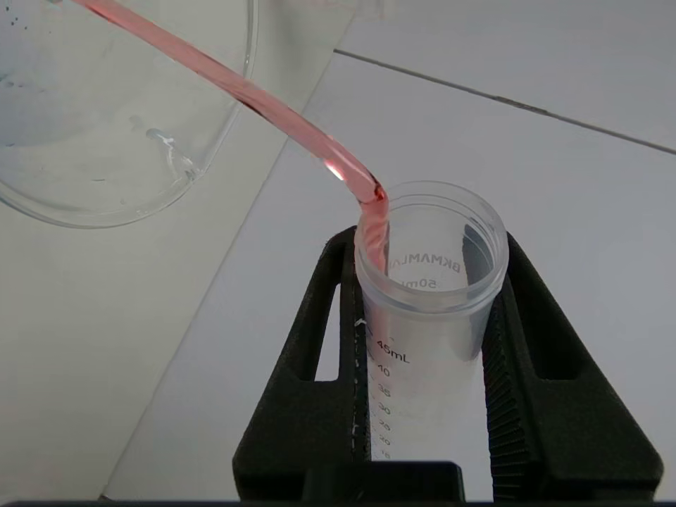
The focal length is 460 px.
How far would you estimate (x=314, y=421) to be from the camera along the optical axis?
100 mm

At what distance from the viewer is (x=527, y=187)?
13.94 inches

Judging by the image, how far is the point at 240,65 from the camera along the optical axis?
1.003 feet

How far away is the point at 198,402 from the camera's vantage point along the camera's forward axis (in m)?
0.342

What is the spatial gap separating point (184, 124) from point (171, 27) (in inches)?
2.05

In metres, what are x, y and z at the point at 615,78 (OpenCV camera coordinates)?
(0.237, -0.150, 0.371)

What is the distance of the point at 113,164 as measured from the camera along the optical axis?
9.37 inches

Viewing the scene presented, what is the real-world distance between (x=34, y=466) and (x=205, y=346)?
0.400ft

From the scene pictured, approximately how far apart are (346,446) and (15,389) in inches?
8.23

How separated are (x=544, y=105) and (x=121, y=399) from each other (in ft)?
1.285

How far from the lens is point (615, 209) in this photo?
33.9 centimetres

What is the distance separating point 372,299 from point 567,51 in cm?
37.1

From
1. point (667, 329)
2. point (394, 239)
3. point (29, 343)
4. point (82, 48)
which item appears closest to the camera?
point (394, 239)

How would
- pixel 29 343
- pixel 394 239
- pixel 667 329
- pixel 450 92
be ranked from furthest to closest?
pixel 450 92
pixel 667 329
pixel 29 343
pixel 394 239

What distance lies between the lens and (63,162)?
21.2 cm

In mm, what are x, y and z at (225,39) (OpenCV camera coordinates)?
(-66, -127, 282)

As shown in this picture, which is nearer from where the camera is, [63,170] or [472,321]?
[472,321]

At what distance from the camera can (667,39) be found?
0.375m

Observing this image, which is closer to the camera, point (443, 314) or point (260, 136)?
point (443, 314)

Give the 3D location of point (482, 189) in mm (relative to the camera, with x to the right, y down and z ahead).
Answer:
(116, -51, 358)

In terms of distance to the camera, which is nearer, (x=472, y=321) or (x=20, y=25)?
(x=472, y=321)

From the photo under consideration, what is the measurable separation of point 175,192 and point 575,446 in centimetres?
26.1

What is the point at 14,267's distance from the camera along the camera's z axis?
20.9 cm
